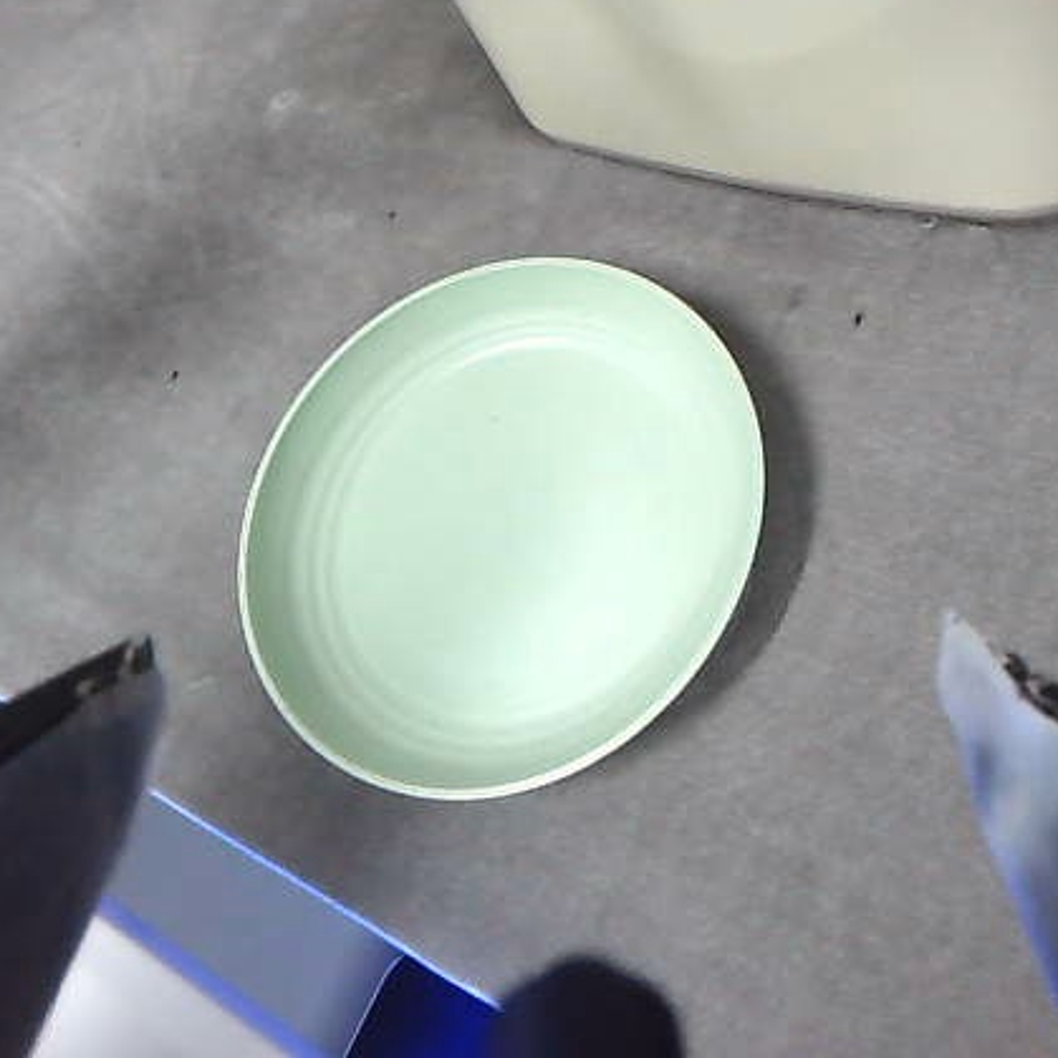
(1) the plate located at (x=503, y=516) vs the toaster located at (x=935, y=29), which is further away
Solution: the plate
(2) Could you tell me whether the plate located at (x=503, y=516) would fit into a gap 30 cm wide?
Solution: yes
